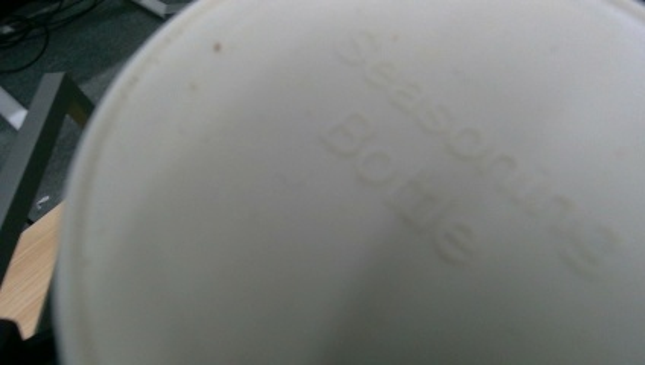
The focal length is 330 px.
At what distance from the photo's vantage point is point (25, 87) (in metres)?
1.536

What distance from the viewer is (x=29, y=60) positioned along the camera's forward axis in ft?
5.333

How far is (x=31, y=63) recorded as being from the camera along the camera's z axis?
1.617 meters

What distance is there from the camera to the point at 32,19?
5.861 feet

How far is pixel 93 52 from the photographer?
1.646 m

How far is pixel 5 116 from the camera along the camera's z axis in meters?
1.456

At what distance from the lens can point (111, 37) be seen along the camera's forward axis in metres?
1.707

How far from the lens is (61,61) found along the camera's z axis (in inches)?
63.70

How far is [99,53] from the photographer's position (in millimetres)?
1641
